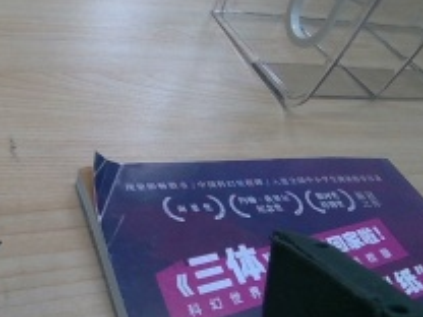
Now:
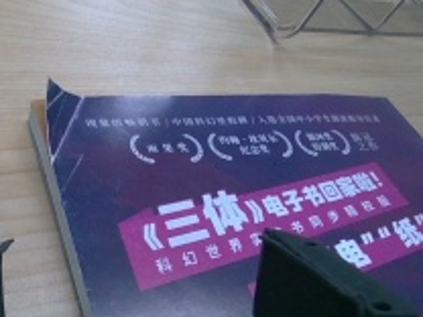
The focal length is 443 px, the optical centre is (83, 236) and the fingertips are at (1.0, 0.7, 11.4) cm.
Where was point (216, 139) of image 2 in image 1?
[236, 199]
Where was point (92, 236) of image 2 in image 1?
[134, 284]
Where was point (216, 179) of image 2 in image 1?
[237, 235]
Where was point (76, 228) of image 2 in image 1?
[121, 277]
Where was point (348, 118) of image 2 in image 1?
[353, 179]
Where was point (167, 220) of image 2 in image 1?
[196, 271]
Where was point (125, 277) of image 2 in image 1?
out of view
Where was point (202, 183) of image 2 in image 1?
[225, 239]
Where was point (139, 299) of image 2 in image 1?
out of view
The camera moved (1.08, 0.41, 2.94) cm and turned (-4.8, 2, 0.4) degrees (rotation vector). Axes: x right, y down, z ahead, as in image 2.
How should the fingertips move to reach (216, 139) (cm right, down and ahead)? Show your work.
Same point in image 1: (236, 199)
Lens distortion: small
Corrected for the turn = (236, 199) rotated by (4.8, -2, -0.4) degrees = (220, 161)
Shift in y = 161 - 139 = 22 px
Pixels from centre = 161 - 236 = -75 px
Depth = (focal length * move down - pixels from centre * move ahead) / shift = (443 * 0.41 - (-75) * 2.94) / 22 = (181.63 - (-220.5)) / 22 = 402.13 / 22 = 18.3 cm
Right of the camera = (x - centre x) * depth / focal length = (216 - 83) * 18.3 / 443 = 5.5 cm
Down from the camera = (y - centre y) * depth / focal length = (139 - 236) * 18.3 / 443 = -4.0 cm
Offset = (right, down, depth) - fingertips = (5.5, -4.0, 18.3) - (1.0, 0.7, 11.4) = (4.5, -4.7, 6.9) cm
Between the fingers? no
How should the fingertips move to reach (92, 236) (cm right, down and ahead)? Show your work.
Same point in image 1: (134, 284)
Lens distortion: small
Corrected for the turn = (134, 284) rotated by (4.8, -2, -0.4) degrees = (118, 246)
Shift in x = 118 - 92 = 26 px
Pixels from centre = 118 - 83 = 35 px
Depth = (focal length * move right - pixels from centre * move ahead) / shift = (443 * 1.08 - 35 * 2.94) / 26 = (478.44 - 102.9) / 26 = 375.54 / 26 = 14.4 cm
Right of the camera = (x - centre x) * depth / focal length = (92 - 83) * 14.4 / 443 = 0.3 cm
Down from the camera = (y - centre y) * depth / focal length = (236 - 236) * 14.4 / 443 = 0.0 cm
Offset = (right, down, depth) - fingertips = (0.3, 0.0, 14.4) - (1.0, 0.7, 11.4) = (-0.7, -0.7, 3.0) cm
Between the fingers? no
